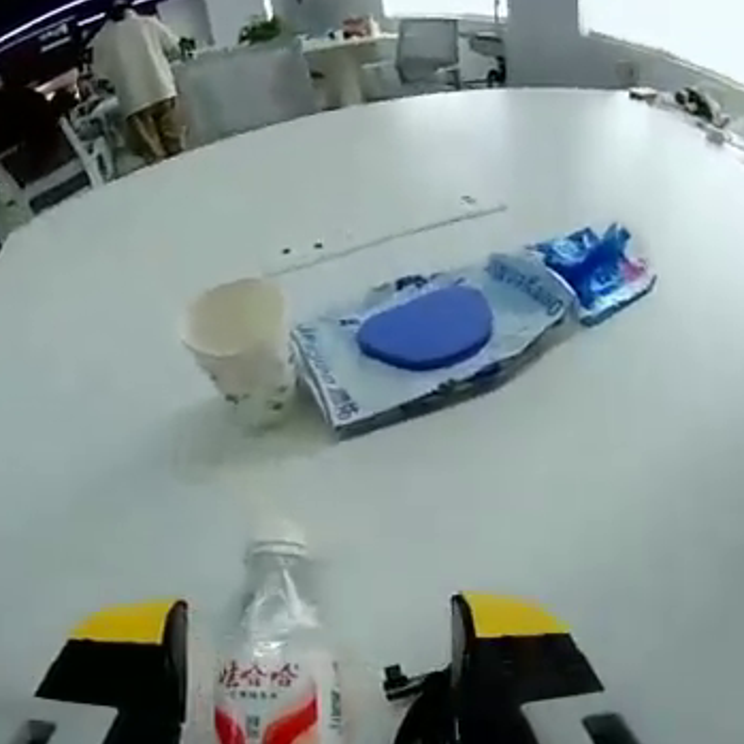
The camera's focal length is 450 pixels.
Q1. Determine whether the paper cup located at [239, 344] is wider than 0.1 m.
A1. Nope

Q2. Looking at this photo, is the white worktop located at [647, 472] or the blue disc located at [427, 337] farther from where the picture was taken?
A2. The blue disc

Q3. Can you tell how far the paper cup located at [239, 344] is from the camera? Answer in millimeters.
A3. 253 mm

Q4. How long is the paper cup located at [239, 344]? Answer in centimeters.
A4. 8.9 cm

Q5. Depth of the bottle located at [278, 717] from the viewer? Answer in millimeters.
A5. 140 mm

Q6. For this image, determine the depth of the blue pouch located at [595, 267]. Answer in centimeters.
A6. 34.0 cm

